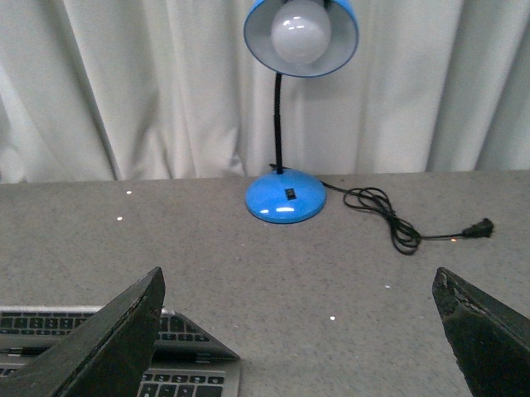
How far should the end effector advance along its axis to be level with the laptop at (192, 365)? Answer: 13.7 cm
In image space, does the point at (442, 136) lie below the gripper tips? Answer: no
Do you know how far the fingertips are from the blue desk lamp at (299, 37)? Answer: 28.7 cm
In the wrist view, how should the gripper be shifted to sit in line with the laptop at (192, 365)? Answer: 8.5 cm to the left, then 25.3 cm down
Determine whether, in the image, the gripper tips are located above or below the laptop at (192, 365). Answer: above
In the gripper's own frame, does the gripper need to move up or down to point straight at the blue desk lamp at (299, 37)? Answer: up
